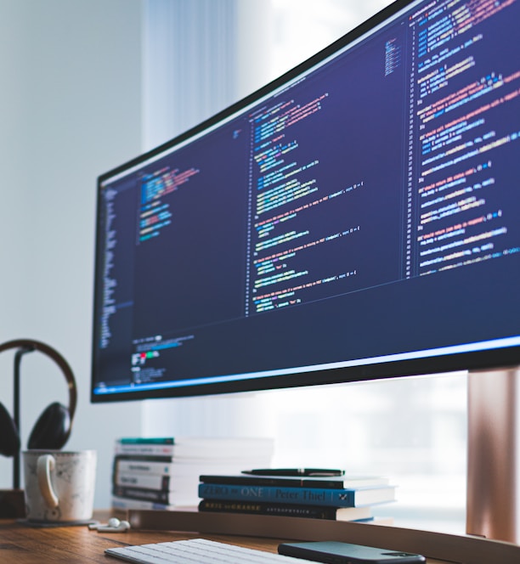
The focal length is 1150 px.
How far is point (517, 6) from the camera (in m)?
1.13
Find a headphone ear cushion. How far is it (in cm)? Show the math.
Location: (51, 428)
Edges: (38, 448), (65, 407)
Span in pixels = √((65 − 38)² + (448 − 407)²) = 49 px
Real span ≈ 6.7 cm
Depth = focal length × real span / span in pixels = 1150 × 6.7 / 49 = 157.2 cm
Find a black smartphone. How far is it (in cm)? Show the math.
Location: (346, 553)
Edges: (278, 548), (424, 560)
Span in pixels = √((424 − 278)² + (560 − 548)²) = 146 px
Real span ≈ 14.0 cm
Depth = focal length × real span / span in pixels = 1150 × 14.0 / 146 = 110.3 cm
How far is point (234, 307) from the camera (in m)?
1.46
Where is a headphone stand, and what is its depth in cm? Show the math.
Location: (16, 409)
Edges: (14, 489), (19, 348)
Span in pixels = √((19 − 14)² + (489 − 348)²) = 141 px
Real span ≈ 21.6 cm
Depth = focal length × real span / span in pixels = 1150 × 21.6 / 141 = 176.2 cm
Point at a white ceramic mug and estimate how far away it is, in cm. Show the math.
Location: (59, 485)
Edges: (52, 522), (66, 451)
Span in pixels = √((66 − 52)² + (522 − 451)²) = 72 px
Real span ≈ 9.4 cm
Depth = focal length × real span / span in pixels = 1150 × 9.4 / 72 = 150.1 cm
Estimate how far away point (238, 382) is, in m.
1.43
